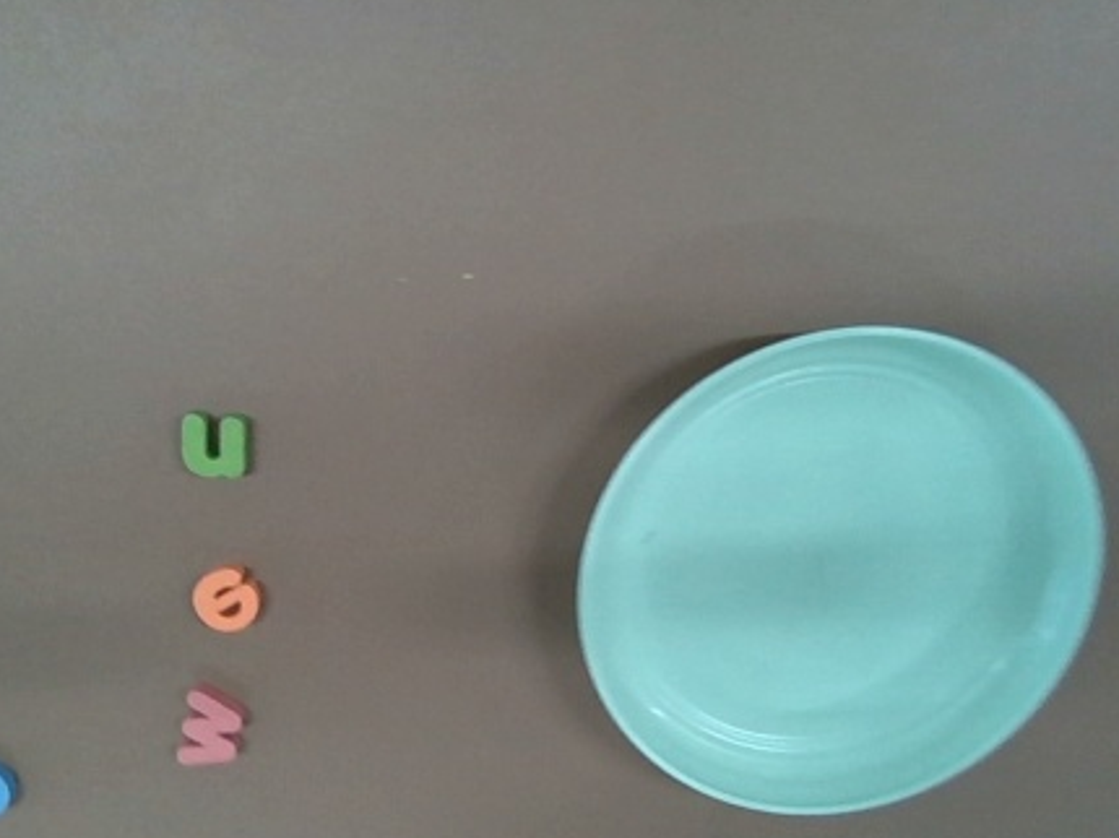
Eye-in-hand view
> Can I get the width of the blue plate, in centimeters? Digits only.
19.8
